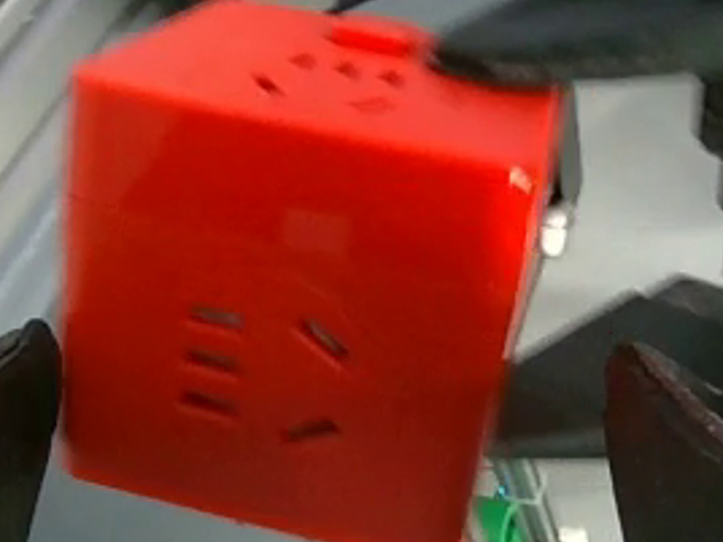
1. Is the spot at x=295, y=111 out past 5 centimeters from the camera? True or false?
true
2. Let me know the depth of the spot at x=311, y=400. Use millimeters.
136
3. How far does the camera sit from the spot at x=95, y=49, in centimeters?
39.4
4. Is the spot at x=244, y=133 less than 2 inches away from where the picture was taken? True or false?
false
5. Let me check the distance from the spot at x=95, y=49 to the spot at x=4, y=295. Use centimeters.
9.9
